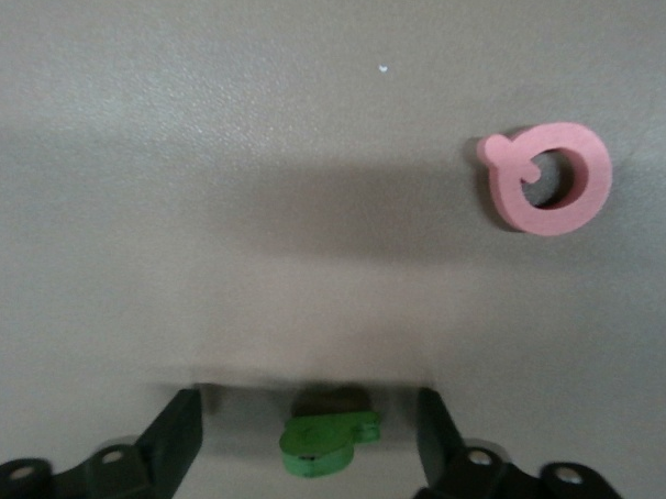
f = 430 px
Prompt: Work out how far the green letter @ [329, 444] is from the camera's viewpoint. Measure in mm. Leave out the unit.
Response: 133

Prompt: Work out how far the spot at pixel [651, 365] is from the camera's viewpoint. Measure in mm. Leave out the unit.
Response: 140

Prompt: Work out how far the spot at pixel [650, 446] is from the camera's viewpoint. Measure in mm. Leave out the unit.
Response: 145

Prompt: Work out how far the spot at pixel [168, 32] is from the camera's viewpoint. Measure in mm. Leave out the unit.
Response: 128

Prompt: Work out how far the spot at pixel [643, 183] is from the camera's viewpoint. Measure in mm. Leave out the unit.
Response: 129

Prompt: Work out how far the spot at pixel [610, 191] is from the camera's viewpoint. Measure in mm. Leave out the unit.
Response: 130

